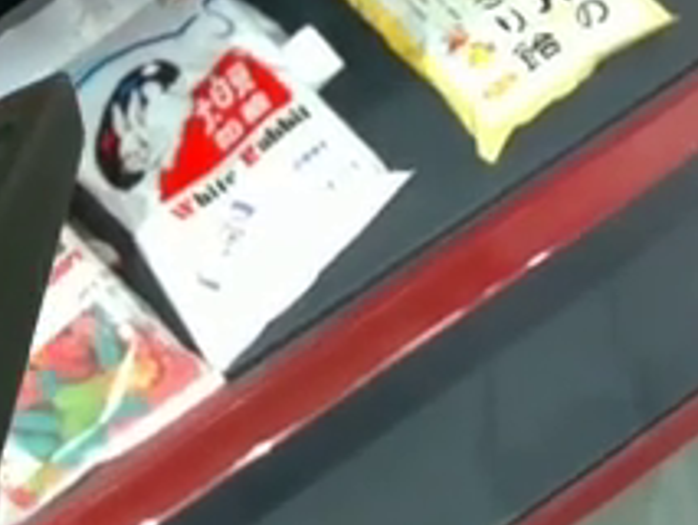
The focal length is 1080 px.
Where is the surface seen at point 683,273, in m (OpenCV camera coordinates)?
(0.294, 0.011, 0.932)

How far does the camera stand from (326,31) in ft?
2.041

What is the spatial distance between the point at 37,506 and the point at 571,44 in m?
0.356

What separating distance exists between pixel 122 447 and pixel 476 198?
0.215 metres

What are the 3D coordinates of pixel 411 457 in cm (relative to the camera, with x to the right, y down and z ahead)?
(5.6, 16.2, 92.2)

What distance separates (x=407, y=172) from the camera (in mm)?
576

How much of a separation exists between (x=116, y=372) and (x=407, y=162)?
183 millimetres

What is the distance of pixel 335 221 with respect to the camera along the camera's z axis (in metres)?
0.561

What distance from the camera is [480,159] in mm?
573

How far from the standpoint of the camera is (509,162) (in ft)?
1.871

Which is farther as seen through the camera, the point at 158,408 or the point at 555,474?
the point at 555,474

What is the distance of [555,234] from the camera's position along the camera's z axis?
1.924ft

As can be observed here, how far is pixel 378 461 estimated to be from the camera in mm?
926

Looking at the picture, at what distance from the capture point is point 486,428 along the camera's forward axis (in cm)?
91.7

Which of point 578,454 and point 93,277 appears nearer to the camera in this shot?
point 93,277

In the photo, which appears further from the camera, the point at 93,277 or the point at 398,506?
the point at 398,506

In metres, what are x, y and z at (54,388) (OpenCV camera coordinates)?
(-0.142, 0.061, 0.549)

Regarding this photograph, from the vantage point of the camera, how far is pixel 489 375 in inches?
36.74

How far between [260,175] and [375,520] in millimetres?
435

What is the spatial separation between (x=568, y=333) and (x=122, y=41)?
496mm

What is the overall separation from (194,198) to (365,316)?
106 mm
